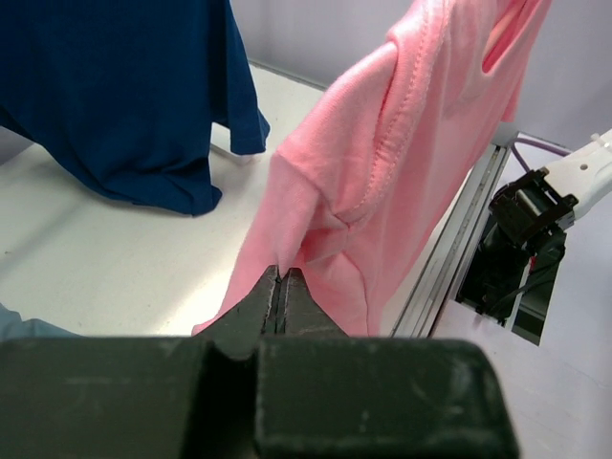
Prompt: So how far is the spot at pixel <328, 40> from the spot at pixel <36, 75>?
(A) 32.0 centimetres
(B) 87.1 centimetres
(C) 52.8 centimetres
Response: (C)

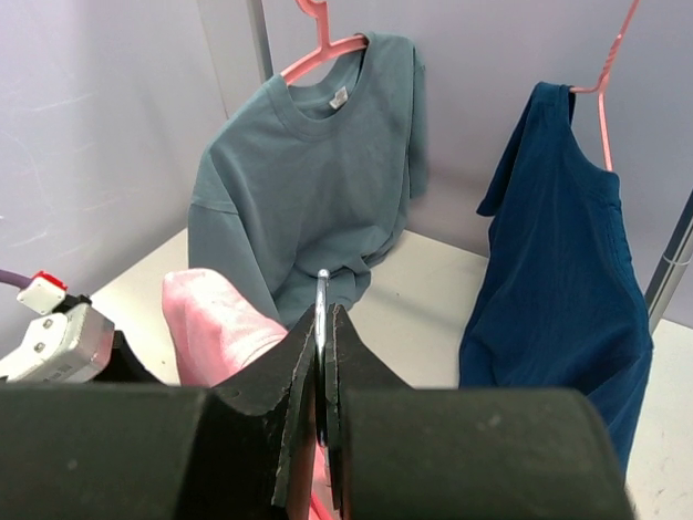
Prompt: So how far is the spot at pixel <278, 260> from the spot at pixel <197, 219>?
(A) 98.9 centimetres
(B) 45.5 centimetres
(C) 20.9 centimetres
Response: (C)

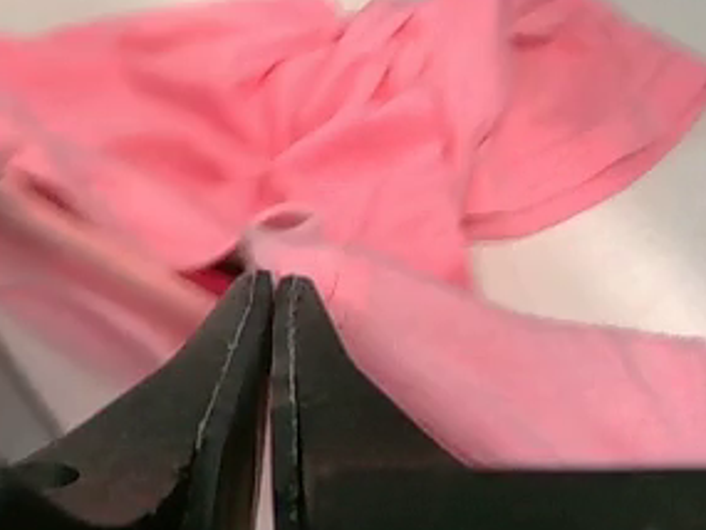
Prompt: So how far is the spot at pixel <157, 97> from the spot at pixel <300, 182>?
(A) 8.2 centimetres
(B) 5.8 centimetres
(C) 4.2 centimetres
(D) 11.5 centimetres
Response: (A)

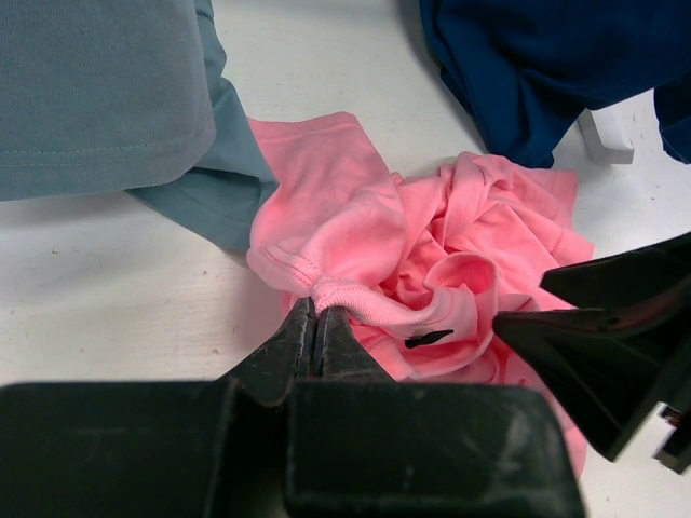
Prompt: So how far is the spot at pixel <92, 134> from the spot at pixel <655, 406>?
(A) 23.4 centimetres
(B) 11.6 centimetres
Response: (A)

